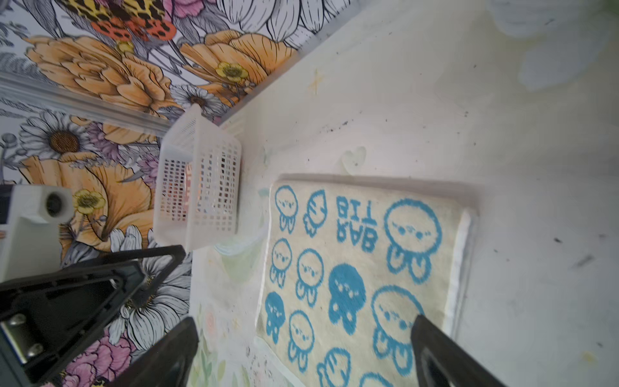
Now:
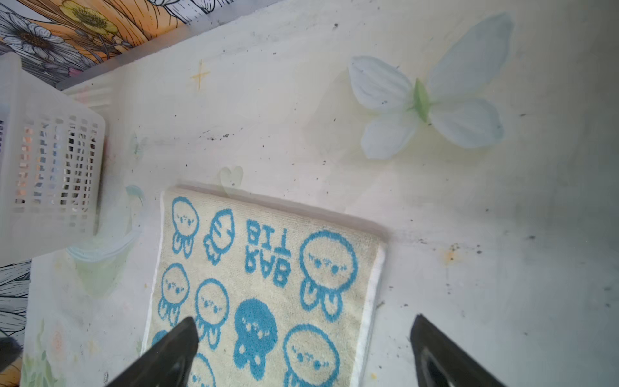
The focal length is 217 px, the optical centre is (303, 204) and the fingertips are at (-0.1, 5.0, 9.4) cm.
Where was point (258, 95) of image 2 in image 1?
[375, 77]
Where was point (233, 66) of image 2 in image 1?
[347, 62]
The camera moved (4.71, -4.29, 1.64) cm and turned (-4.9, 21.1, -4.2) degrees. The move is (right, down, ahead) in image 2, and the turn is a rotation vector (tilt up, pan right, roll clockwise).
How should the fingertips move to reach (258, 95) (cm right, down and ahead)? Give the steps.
Same point in image 1: (375, 77)
Lens distortion: small
With the camera's turn undone = (375, 77) rotated by (4.9, -21.1, 4.2) degrees = (304, 62)
Disparity in x = 304 - 258 = 46 px
Pixels from centre = 304 - 303 = 1 px
Depth = (focal length * move right - pixels from centre * move ahead) / disparity = (217 * 4.71 - 1 * 1.64) / 46 = (1022.07 - 1.64) / 46 = 1020.43 / 46 = 22.2 cm
Right of the camera: about -4.7 cm
Down from the camera: about -10.4 cm
From the fingertips = (right, down, depth) - fingertips = (-4.7, -10.4, 22.2) - (-0.1, 5.0, 9.4) = (-4.6, -15.4, 12.8) cm
Between the fingers? no
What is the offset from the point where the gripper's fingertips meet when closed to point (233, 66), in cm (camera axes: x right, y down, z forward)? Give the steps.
Same point in image 1: (347, 62)
Lens distortion: small
With the camera's turn undone = (347, 62) rotated by (4.9, -21.1, 4.2) degrees = (278, 37)
Disparity in x = 278 - 233 = 45 px
Pixels from centre = 278 - 303 = -25 px
Depth = (focal length * move right - pixels from centre * move ahead) / disparity = (217 * 4.71 - (-25) * 1.64) / 45 = (1022.07 - (-41)) / 45 = 1063.07 / 45 = 23.6 cm
Right of the camera: about -7.6 cm
Down from the camera: about -14.1 cm
From the fingertips = (right, down, depth) - fingertips = (-7.6, -14.1, 23.6) - (-0.1, 5.0, 9.4) = (-7.5, -19.1, 14.2) cm
Between the fingers? no
